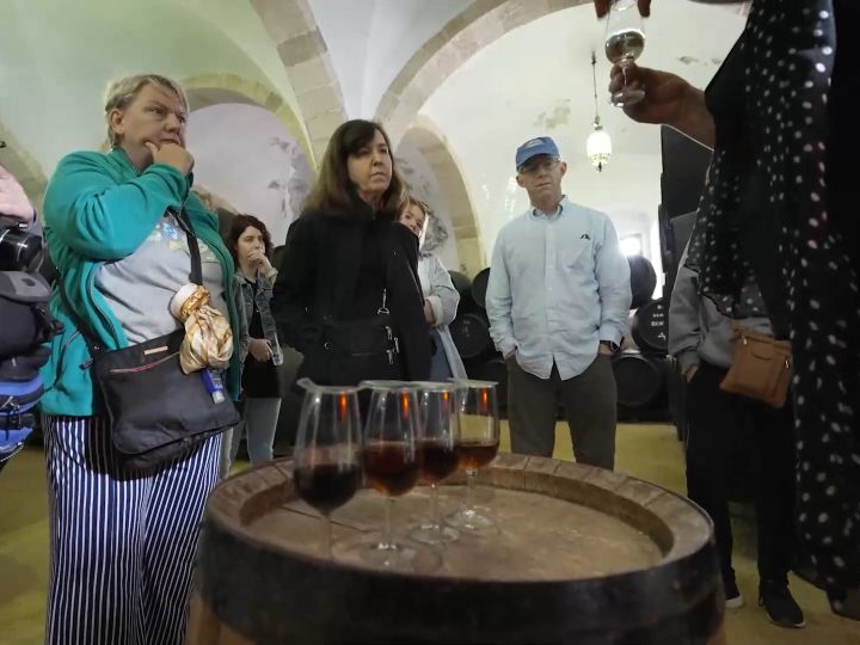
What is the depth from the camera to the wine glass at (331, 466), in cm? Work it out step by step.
Edges: (329, 386), (329, 555)
True size parallel to the image plane ≈ 24.4 cm
Size in pixels = 555 − 386 = 169 px
Focal length ≈ 610 px
Depth = focal length × true size ÷ size in pixels = 610 × 24.4 ÷ 169 = 88.1 cm
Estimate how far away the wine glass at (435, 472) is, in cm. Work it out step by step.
Edges: (437, 381), (435, 544)
True size parallel to the image plane ≈ 26.0 cm
Size in pixels = √((437 − 435)² + (544 − 381)²) = 163 px
Depth = focal length × true size ÷ size in pixels = 610 × 26.0 ÷ 163 = 97.3 cm
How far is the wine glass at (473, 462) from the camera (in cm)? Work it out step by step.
Edges: (479, 380), (472, 532)
True size parallel to the image plane ≈ 26.2 cm
Size in pixels = √((479 − 472)² + (532 − 380)²) = 152 px
Depth = focal length × true size ÷ size in pixels = 610 × 26.2 ÷ 152 = 105.1 cm
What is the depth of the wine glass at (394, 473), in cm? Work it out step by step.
Edges: (390, 380), (390, 565)
True size parallel to the image plane ≈ 27.9 cm
Size in pixels = 565 − 380 = 185 px
Depth = focal length × true size ÷ size in pixels = 610 × 27.9 ÷ 185 = 92.0 cm
